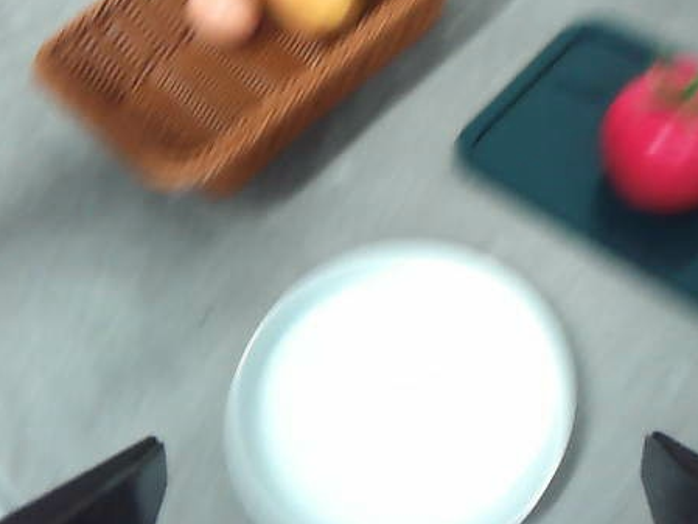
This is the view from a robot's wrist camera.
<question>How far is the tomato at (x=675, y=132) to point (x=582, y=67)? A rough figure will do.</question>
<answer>14 cm.</answer>
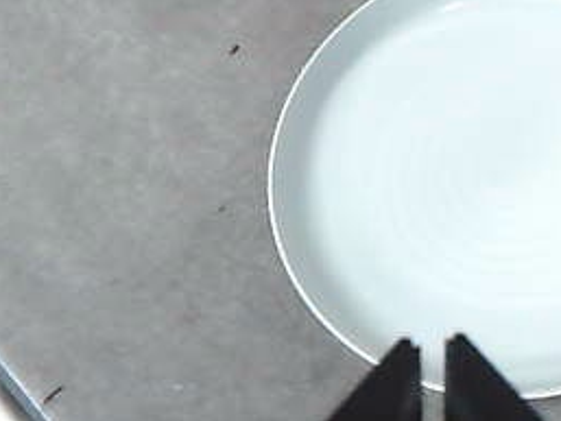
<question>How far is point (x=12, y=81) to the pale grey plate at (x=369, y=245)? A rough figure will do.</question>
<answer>19 cm.</answer>
